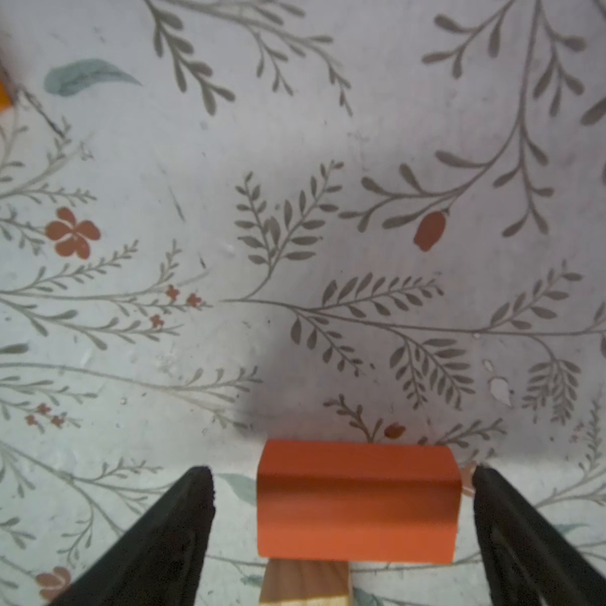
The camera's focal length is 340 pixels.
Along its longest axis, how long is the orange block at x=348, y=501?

roughly 5.9 cm

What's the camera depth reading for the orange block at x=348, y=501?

roughly 9.8 cm

